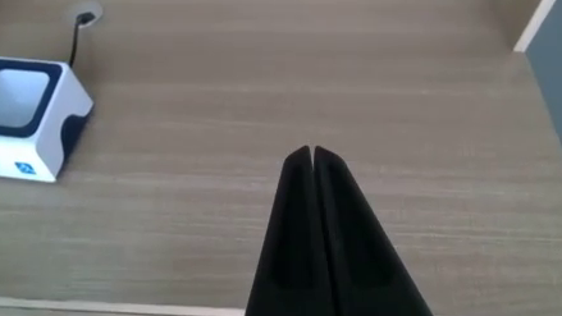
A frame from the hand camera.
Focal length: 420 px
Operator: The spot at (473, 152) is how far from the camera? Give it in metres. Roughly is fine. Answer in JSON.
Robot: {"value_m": 0.44}
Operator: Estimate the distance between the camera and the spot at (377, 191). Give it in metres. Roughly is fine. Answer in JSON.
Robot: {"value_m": 0.42}
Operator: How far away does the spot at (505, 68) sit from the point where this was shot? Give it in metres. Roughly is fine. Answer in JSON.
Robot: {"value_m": 0.52}
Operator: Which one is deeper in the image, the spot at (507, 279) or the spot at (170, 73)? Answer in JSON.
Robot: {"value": "spot at (170, 73)"}
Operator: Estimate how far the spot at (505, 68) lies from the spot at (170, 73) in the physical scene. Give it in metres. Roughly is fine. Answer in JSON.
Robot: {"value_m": 0.41}
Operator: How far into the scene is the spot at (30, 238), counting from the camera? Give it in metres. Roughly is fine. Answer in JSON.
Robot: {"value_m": 0.39}
